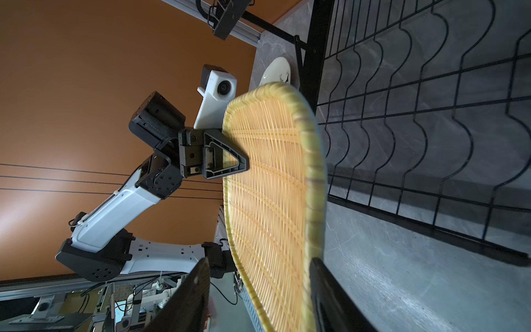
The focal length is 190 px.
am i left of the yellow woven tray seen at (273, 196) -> Yes
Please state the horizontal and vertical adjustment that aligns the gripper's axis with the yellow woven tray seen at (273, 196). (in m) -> 0.012 right, 0.021 down
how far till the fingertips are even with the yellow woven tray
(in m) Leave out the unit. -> 0.086
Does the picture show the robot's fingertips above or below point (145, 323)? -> Above
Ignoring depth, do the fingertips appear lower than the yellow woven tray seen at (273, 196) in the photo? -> Yes
